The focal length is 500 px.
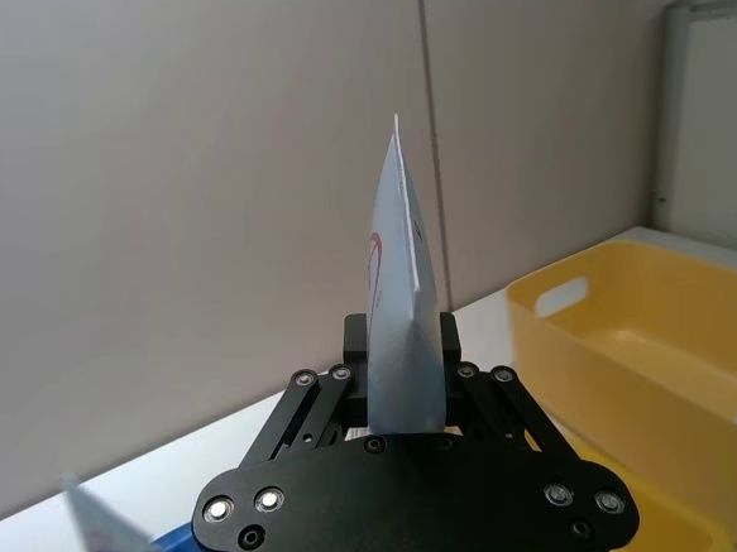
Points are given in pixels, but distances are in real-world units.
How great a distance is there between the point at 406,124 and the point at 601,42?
0.35 m

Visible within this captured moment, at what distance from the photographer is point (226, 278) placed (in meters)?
0.52

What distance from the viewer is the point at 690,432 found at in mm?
350

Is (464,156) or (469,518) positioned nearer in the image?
(469,518)

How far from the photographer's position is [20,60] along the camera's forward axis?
0.37 metres

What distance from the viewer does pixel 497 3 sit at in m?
0.59

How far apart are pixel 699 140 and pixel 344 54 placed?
618 mm

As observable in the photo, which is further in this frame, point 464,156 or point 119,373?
point 464,156

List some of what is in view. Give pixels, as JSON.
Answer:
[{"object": "tube", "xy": [396, 310]}]

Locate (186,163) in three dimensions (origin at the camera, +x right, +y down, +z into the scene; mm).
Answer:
(-168, -104, 461)

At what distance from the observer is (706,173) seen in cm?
78.9

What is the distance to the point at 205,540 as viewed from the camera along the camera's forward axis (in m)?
0.11

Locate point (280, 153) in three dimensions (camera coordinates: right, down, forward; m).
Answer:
(-0.091, -0.127, 0.515)

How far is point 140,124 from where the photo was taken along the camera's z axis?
42.8 centimetres

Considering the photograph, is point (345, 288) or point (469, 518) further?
point (345, 288)

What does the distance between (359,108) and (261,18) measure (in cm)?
13.8

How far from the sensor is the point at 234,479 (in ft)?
0.40

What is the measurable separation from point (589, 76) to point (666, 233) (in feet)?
1.16
